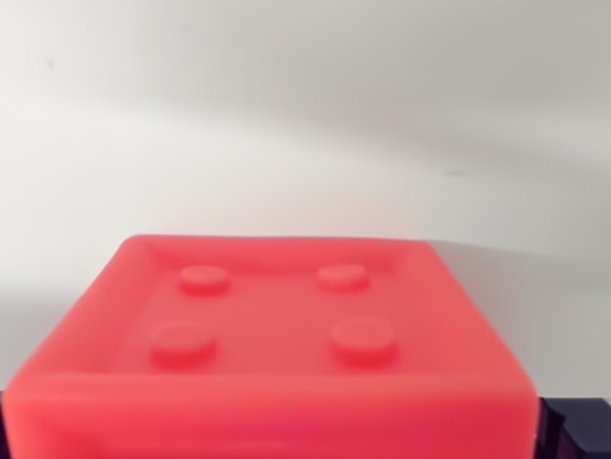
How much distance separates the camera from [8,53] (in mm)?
104

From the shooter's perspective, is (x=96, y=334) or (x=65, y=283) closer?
(x=96, y=334)

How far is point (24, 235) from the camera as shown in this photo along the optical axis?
11.2cm

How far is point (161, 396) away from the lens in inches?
2.61

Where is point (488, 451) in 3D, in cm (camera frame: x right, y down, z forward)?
(2.0, 2.4, 7.0)

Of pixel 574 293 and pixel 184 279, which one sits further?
pixel 574 293

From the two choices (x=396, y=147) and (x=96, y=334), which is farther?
(x=396, y=147)

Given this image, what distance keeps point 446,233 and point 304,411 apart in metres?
0.056

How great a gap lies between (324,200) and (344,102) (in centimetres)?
1.7

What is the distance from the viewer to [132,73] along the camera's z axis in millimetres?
105

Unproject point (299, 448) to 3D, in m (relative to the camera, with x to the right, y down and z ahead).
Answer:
(-0.001, 0.023, 0.068)

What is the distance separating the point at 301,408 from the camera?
67 millimetres

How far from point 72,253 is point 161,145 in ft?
0.084

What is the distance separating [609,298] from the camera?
0.117 m

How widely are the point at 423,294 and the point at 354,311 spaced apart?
11mm

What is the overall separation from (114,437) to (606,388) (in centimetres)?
9.4

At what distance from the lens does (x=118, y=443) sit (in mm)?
67

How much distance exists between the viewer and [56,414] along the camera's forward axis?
65mm

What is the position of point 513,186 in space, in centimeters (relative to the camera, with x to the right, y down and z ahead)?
(3.5, -0.7, 11.1)

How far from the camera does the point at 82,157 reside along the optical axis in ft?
0.357
